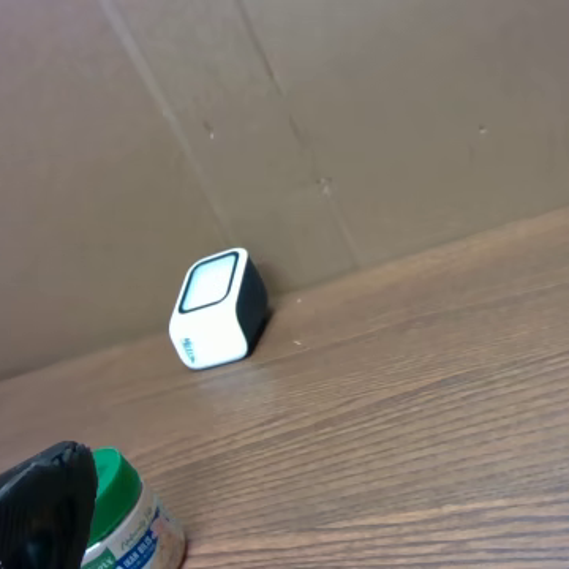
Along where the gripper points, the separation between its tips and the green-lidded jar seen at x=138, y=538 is 0.146 metres.
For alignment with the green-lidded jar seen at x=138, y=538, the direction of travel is left.
